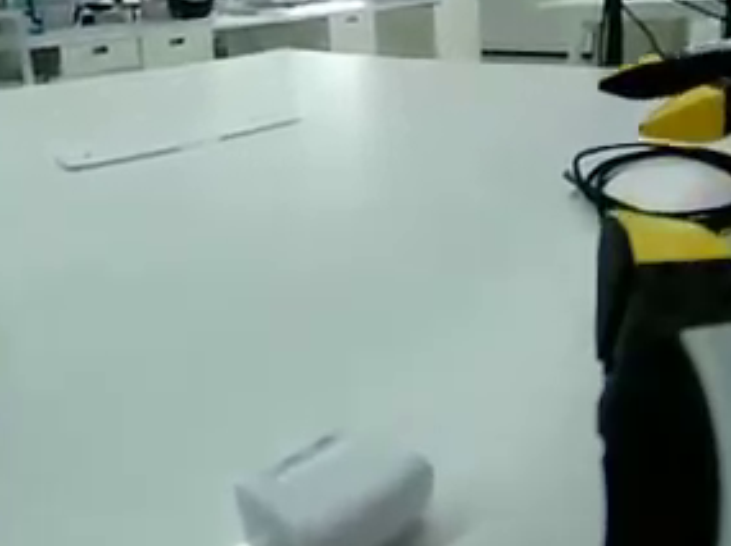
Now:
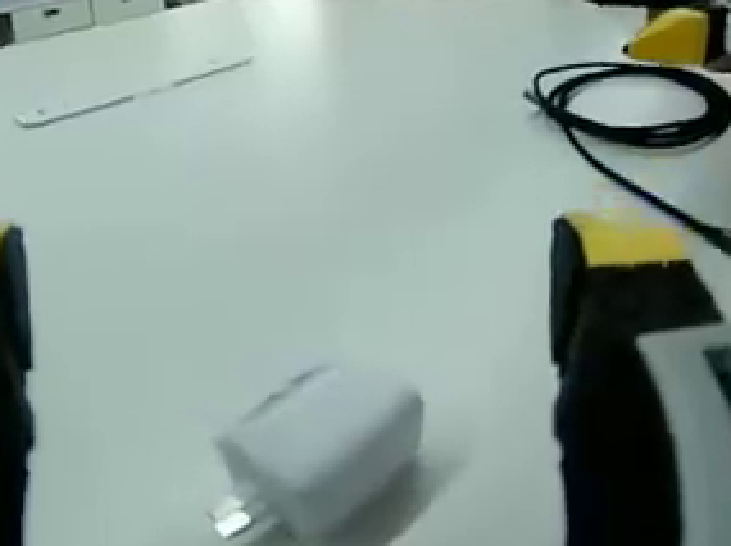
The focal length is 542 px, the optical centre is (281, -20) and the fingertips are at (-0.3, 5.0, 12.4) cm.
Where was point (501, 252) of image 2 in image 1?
[527, 332]
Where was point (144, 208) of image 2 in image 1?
[179, 263]
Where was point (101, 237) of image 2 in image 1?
[131, 285]
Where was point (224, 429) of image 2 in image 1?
[242, 479]
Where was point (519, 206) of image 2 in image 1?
[550, 286]
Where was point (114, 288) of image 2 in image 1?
[141, 337]
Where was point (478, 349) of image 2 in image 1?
[493, 423]
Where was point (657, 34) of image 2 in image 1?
[684, 111]
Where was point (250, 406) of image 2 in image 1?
[268, 464]
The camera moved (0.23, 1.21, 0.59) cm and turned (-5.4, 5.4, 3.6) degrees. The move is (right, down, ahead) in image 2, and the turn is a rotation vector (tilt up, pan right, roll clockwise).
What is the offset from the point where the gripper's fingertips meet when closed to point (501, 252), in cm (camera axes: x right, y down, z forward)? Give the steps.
Same point in image 1: (527, 332)
Lens distortion: too large to triangulate
Depth ≈ 21.3 cm
Right of the camera ≈ 10.2 cm
Down from the camera ≈ 12.6 cm
Offset = (right, down, depth) − fingertips = (10.2, 12.6, 21.3) − (-0.3, 5.0, 12.4) = (10.5, 7.6, 8.9) cm
Is that point where the fingertips would close? no
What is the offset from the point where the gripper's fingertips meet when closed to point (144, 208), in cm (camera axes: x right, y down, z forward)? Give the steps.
Same point in image 1: (179, 263)
Lens distortion: too large to triangulate
Depth ≈ 30.8 cm
Right of the camera ≈ -8.5 cm
Down from the camera ≈ 14.2 cm
Offset = (right, down, depth) − fingertips = (-8.5, 14.2, 30.8) − (-0.3, 5.0, 12.4) = (-8.2, 9.2, 18.4) cm
Is that point where the fingertips would close? no
